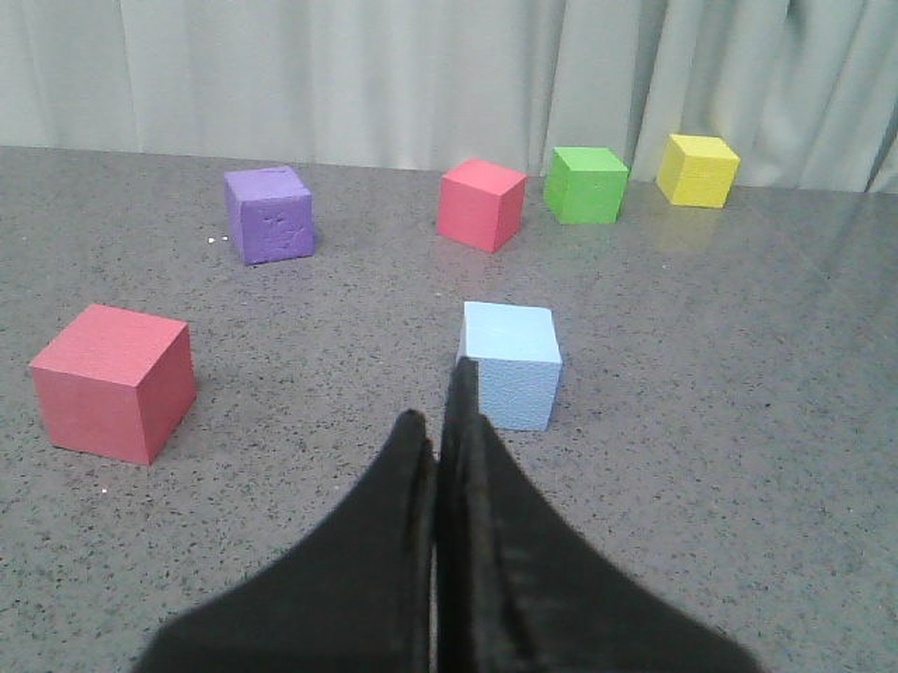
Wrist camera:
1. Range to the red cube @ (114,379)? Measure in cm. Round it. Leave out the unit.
36
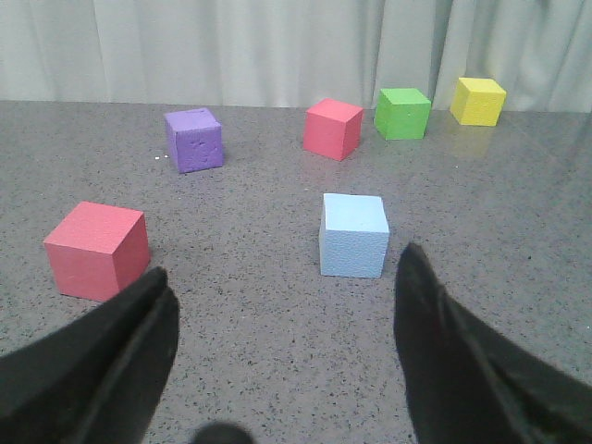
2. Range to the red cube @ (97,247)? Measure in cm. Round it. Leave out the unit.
37
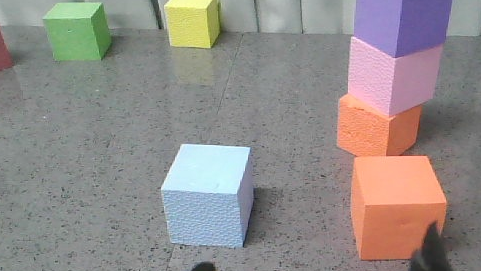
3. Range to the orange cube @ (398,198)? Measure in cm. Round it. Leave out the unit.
37
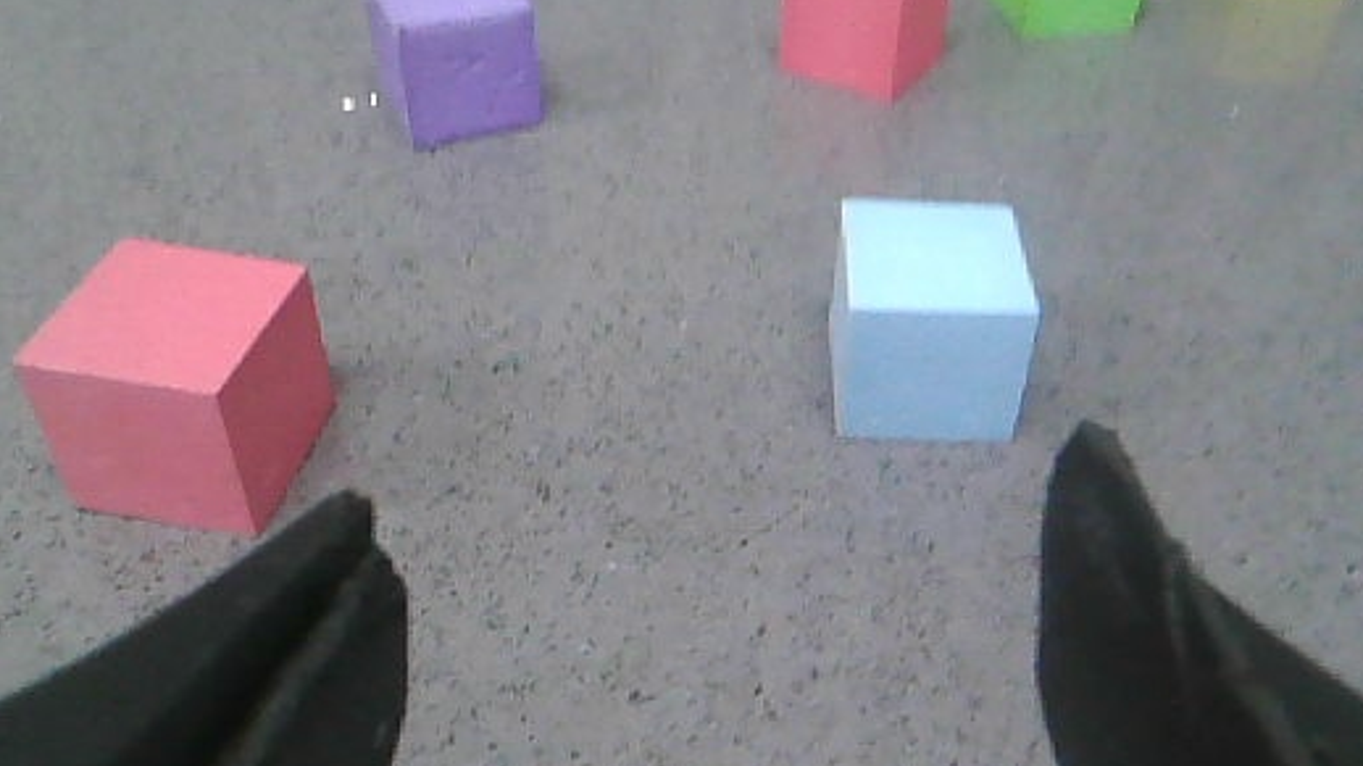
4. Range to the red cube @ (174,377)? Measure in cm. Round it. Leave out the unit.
35
